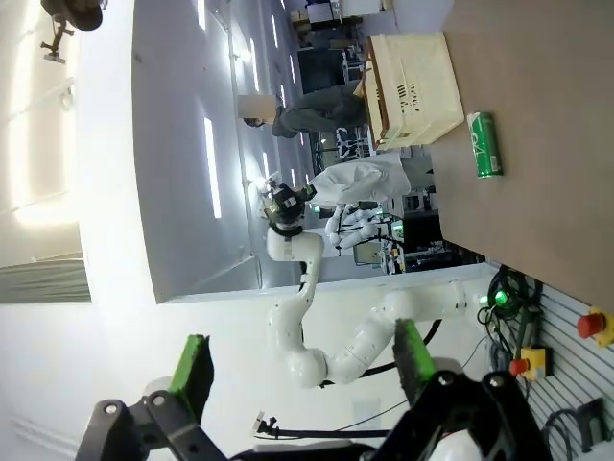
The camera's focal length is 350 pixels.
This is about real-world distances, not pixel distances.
### distance from the spot at pixel (216, 288) to the spot at pixel (396, 263)?
Somewhere around 1.58 m.

### Determine whether the spot at pixel (305, 146) is positioned at a distance of less than 10 m from the camera. Write 1 for yes and 0 for no.
1

### Which is further into the scene, the spot at pixel (129, 368) or the spot at pixel (216, 288)?
That's the spot at pixel (216, 288).

### Give me the depth of the spot at pixel (51, 315).
It's 2.23 m away.

### What's the camera's distance to the spot at pixel (528, 219)?
0.53 m from the camera.

